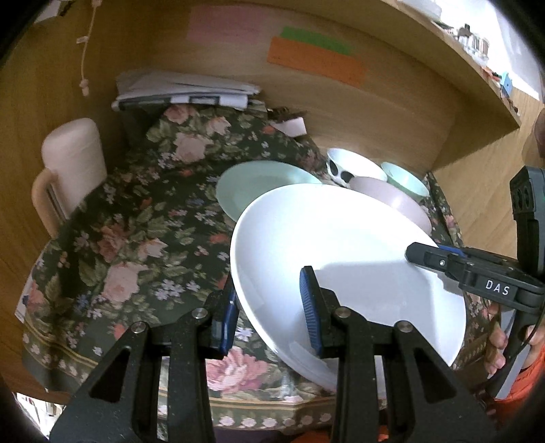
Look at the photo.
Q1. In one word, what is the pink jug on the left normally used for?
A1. Pouring

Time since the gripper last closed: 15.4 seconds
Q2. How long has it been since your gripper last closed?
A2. 15.4 seconds

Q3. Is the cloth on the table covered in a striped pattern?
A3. No, it has a floral pattern.

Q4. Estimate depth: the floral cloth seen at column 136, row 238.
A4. ~215 mm

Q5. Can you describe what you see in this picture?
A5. A black gripper holds a large white dish over a table with a dark floral cloth, with bowls, a green plate and a pink jug further back.

